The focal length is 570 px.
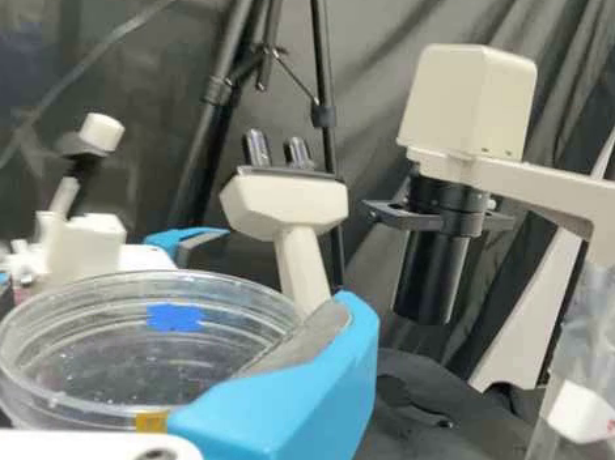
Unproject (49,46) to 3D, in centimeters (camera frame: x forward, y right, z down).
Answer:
(76.8, -32.9, -23.5)

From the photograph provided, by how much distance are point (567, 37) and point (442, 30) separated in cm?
28.7

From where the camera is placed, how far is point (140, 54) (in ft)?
2.674

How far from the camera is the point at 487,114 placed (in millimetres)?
378

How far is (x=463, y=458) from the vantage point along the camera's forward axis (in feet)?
1.306

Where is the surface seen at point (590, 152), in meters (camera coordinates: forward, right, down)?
(1.132, 0.570, -0.157)

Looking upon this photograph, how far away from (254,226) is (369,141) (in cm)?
47.9

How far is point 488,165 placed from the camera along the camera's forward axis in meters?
0.367

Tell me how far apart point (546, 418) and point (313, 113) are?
0.598 m

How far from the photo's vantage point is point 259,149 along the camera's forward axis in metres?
0.619

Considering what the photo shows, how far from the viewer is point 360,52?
0.950m

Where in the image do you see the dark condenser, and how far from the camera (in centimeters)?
[429,267], 41.1 centimeters

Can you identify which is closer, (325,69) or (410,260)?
(410,260)

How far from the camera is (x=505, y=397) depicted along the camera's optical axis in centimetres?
92.3

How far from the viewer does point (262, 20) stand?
2.652ft

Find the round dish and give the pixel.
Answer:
[88, 362]

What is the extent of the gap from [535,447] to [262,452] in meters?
0.301

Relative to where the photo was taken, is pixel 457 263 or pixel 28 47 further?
pixel 28 47

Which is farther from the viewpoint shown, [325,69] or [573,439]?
[325,69]
